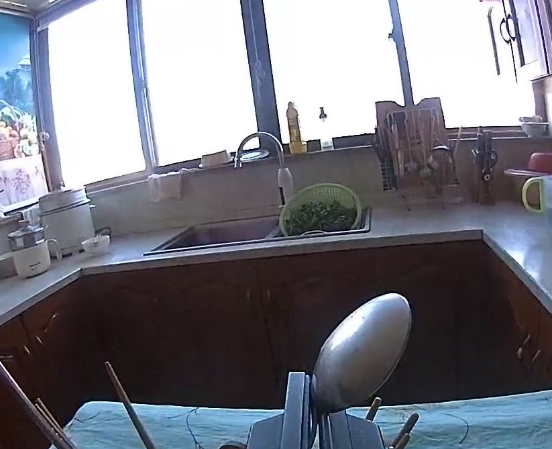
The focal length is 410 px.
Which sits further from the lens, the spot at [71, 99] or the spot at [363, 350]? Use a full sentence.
Depth comparison of the spot at [363, 350] and the spot at [71, 99]: the farther is the spot at [71, 99].
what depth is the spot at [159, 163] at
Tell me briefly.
The spot at [159, 163] sits 2.23 m from the camera.
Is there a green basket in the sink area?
Yes, there is.
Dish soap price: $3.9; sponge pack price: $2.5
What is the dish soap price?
$3.9
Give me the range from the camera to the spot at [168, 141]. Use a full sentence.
Measured from the camera, the spot at [168, 141] is 2.21 m away.
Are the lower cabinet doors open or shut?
The lower cabinet doors are shut.
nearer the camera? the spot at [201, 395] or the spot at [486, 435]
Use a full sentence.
Measured from the camera, the closer of the spot at [201, 395] and the spot at [486, 435] is the spot at [486, 435].
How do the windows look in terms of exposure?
Overexposed and washed out white.
